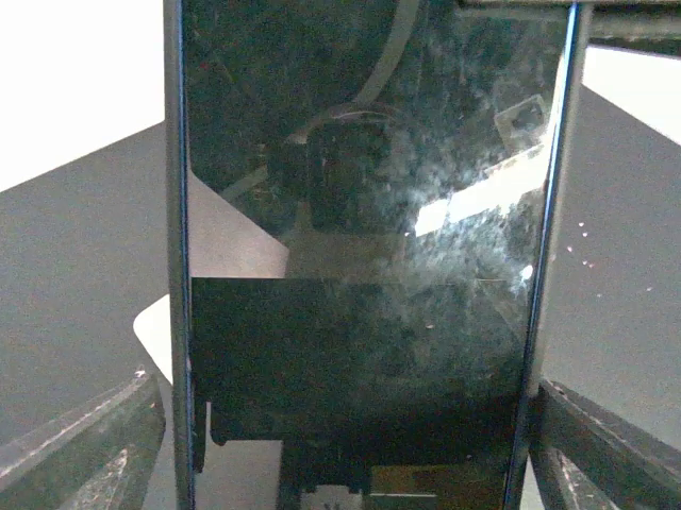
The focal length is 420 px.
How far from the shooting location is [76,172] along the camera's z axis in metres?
0.49

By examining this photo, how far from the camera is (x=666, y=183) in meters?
0.51

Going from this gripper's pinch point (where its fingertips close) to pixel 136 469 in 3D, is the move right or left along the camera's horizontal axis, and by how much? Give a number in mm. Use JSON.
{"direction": "left", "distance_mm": 43}

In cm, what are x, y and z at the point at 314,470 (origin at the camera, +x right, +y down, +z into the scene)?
(-0.6, 4.7, 9.2)

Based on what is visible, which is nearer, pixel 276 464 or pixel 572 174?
pixel 276 464

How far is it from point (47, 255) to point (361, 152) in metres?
0.47

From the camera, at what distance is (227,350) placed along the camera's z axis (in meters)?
0.09

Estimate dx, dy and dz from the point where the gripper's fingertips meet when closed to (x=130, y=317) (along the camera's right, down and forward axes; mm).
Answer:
(-205, 24, 305)

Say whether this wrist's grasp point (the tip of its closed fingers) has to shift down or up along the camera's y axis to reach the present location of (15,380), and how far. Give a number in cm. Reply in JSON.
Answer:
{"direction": "down", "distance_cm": 7.7}

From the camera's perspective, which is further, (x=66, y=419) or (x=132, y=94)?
(x=132, y=94)

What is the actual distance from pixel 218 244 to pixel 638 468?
0.08 metres

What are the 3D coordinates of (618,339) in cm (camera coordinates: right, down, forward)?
(26.9, 7.9, 40.2)

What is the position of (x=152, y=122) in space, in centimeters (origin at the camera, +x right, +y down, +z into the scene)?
(-24.5, -17.5, 53.7)

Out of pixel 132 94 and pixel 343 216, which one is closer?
pixel 343 216

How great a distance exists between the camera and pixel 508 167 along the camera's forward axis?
0.08 metres

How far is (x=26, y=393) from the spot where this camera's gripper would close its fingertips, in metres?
0.40

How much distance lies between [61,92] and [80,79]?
0.03 metres

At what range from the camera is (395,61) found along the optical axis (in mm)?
75

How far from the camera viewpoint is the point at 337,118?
0.08 meters

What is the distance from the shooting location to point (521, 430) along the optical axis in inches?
3.57

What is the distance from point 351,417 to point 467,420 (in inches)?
1.00

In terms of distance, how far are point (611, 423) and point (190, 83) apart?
0.09m

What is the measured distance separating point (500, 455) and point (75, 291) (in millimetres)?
441

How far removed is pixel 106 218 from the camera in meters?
0.46

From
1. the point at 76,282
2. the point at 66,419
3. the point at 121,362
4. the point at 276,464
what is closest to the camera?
the point at 66,419

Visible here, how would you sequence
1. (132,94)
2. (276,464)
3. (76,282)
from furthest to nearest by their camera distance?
1. (132,94)
2. (76,282)
3. (276,464)

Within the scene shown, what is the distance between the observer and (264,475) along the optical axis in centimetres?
9.2
